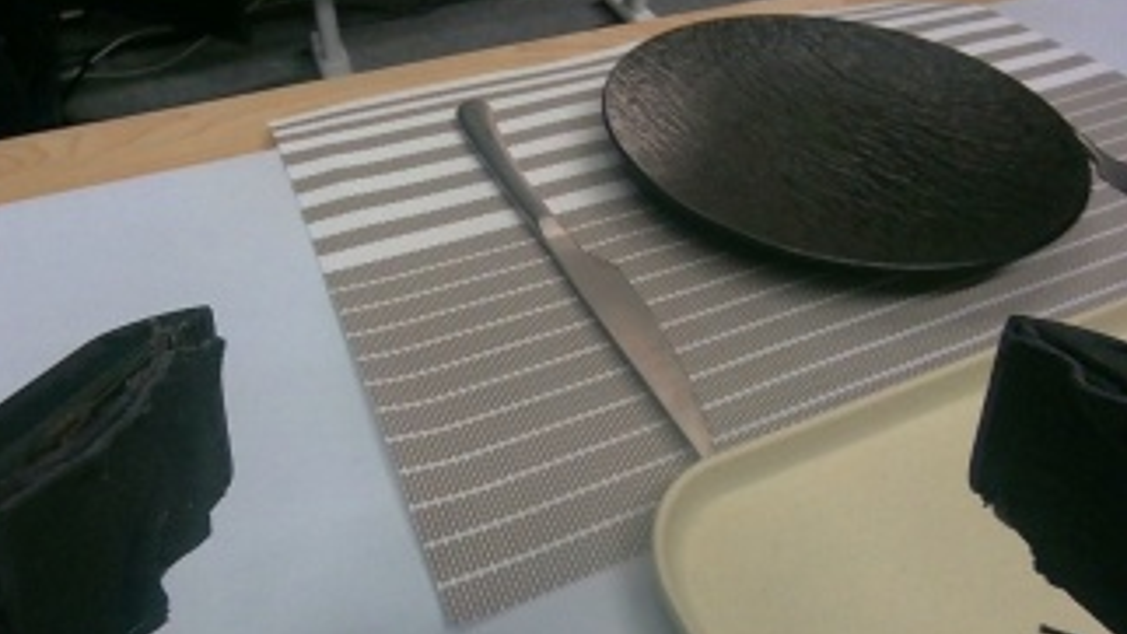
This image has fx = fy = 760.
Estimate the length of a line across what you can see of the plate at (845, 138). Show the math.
Actual span ≈ 20.3 cm
Edges: (605, 100), (1090, 188)
Apparent span = √((1090 - 605)² + (188 - 100)²) = 493 px
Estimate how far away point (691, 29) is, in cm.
40.0
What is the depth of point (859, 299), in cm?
28.9
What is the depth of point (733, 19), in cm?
40.8
